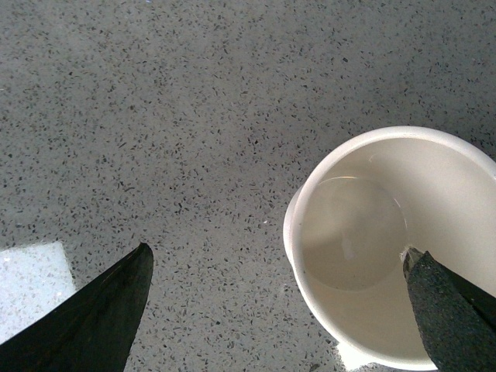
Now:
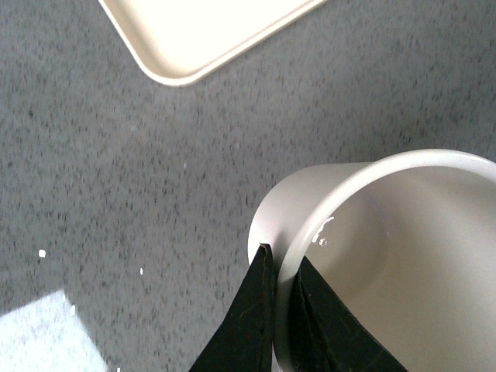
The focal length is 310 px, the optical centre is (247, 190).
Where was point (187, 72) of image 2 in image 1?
out of view
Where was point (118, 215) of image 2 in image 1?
[164, 40]
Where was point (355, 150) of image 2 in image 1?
[427, 20]
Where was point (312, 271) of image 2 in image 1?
on the gripper
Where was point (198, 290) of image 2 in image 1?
[231, 129]
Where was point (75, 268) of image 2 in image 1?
[108, 85]
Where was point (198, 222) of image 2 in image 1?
[245, 61]
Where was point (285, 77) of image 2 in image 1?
out of view
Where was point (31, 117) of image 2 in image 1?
out of view
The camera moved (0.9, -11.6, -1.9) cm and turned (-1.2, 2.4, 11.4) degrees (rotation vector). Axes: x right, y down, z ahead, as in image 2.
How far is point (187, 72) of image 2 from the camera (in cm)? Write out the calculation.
In image 1: out of view, so can't triangulate
Estimated depth ≈ 24.5 cm
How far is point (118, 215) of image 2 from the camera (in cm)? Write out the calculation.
In image 1: (164, 40)
Lens distortion: small
Without the rotation = (164, 40) rotated by (1.2, -2.4, -11.4) degrees = (120, 51)
Shift in y = 51 - 215 = -164 px
Pixels from centre = 51 - 190 = -139 px
Depth = (focal length · move down - pixels from centre · move ahead) / shift = (310 · (-11.6) - (-139) · (-1.9)) / (-164) = (-3596 - 264.1) / (-164) = -3860.1 / (-164) = 23.5 cm
